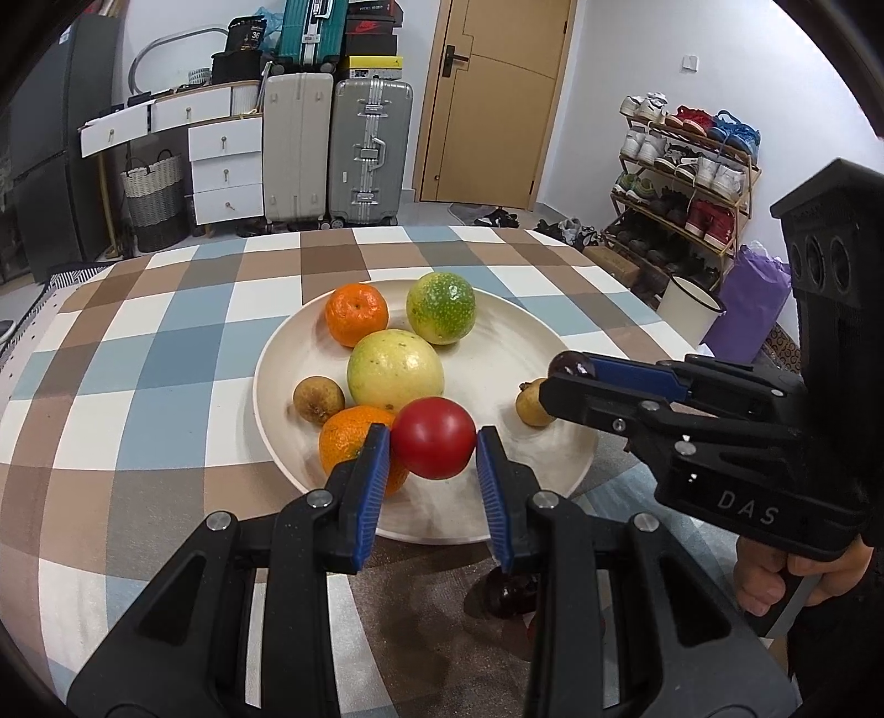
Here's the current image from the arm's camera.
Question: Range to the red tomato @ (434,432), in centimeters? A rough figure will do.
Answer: 12 cm

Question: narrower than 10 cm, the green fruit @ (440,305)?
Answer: yes

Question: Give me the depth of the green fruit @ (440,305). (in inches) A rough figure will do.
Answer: 10 in

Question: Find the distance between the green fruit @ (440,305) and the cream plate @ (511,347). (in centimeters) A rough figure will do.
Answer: 8 cm

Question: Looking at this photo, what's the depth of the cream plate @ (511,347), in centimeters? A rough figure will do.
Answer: 30 cm

